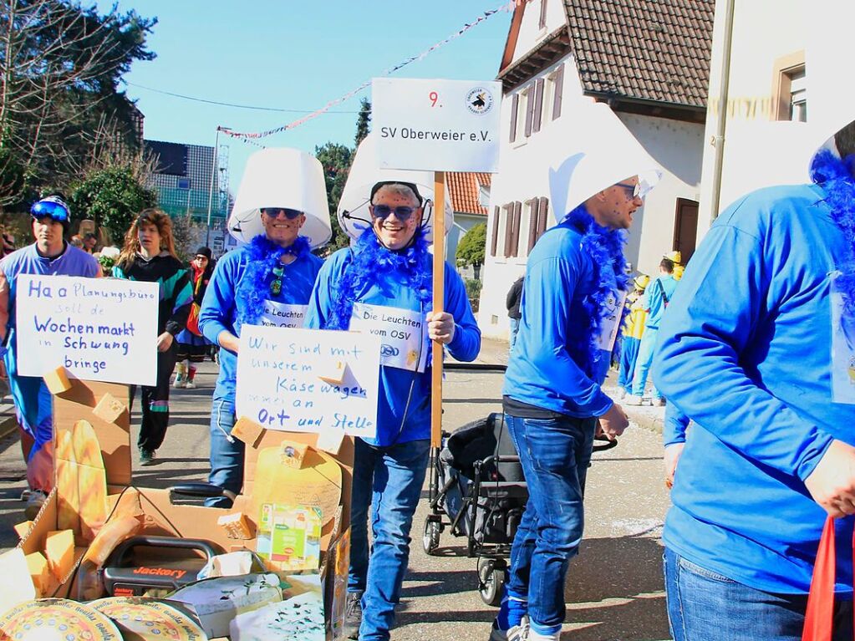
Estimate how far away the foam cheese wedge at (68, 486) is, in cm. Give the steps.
Edges: (67, 430), (66, 529)
True size ≈ 35.4 cm
Size in the image = √((67 − 66)² + (529 − 430)²) = 99 px
Focal length ≈ 870 px
Distance from the camera = focal length × true size / size in the image = 870 × 35.4 / 99 = 311.1 cm
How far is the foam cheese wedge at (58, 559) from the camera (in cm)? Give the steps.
Edges: (61, 530), (61, 583)
True size ≈ 17.3 cm
Size in the image = 583 − 530 = 53 px
Distance from the camera = focal length × true size / size in the image = 870 × 17.3 / 53 = 284.0 cm
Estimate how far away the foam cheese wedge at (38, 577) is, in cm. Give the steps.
Edges: (33, 552), (46, 595)
True size ≈ 13.7 cm
Size in the image = √((46 − 33)² + (595 − 552)²) = 45 px
Distance from the camera = focal length × true size / size in the image = 870 × 13.7 / 45 = 264.9 cm
